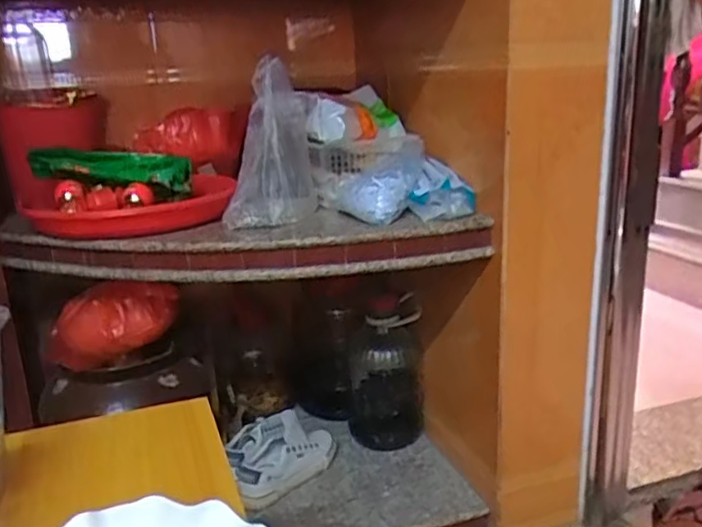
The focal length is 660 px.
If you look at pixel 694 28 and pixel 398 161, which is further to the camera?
pixel 694 28

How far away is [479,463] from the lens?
1.367m

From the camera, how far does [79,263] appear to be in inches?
41.85

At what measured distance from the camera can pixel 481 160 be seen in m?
1.056

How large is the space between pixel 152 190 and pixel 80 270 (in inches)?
6.99

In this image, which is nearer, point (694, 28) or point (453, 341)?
point (453, 341)

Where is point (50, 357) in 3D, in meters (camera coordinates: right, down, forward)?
(-0.506, 0.158, 1.106)

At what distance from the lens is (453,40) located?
38.15 inches

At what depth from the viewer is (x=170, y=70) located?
136.0 cm

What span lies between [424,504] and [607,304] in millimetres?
482

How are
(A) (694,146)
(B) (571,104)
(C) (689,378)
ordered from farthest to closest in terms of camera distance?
(A) (694,146) → (C) (689,378) → (B) (571,104)

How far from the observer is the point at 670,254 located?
203.6 centimetres

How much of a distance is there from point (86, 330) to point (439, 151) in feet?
2.298

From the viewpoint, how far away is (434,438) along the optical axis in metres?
1.338

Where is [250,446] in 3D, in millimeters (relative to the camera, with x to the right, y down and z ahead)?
(-196, 357, 1286)

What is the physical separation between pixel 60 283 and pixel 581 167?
2.891ft

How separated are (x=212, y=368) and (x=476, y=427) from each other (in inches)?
23.12

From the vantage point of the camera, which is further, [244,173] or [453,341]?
[453,341]

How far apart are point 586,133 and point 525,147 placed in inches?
4.73

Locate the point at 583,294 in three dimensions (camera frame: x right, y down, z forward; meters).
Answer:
(0.390, 0.052, 1.101)

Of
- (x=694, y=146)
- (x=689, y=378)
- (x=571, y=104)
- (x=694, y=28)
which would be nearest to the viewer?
(x=571, y=104)

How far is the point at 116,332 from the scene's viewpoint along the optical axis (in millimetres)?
1105

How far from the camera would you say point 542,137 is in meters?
0.959
